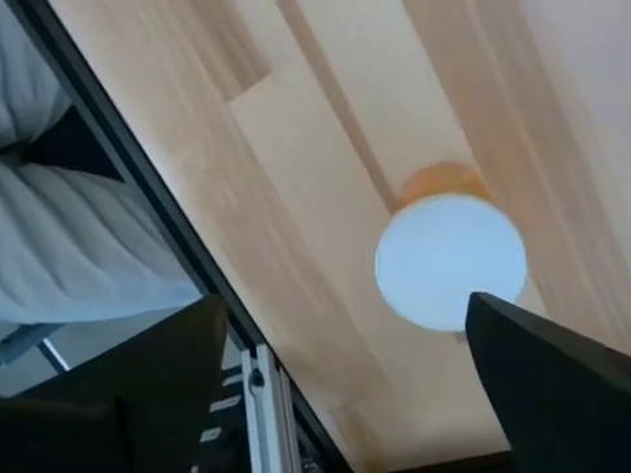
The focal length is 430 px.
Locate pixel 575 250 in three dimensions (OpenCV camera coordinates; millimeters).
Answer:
(111, 6, 183)

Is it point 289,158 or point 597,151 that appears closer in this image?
point 597,151

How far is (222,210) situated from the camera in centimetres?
22.0

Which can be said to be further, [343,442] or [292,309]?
[343,442]

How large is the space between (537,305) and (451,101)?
0.331 ft

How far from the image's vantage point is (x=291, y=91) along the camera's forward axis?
0.615 feet

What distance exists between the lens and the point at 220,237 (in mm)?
227

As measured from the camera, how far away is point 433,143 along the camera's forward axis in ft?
0.594

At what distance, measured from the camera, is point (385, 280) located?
0.137m

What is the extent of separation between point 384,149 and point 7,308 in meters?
0.638

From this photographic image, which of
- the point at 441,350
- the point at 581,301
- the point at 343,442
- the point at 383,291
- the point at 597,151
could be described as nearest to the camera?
the point at 383,291

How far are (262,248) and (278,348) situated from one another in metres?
0.064

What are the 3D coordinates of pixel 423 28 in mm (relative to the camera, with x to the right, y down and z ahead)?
(42, -80, 165)

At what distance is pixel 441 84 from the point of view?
17.1 cm

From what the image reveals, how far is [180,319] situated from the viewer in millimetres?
86

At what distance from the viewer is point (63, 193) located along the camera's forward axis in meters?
0.579

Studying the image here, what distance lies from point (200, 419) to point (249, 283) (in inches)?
5.83
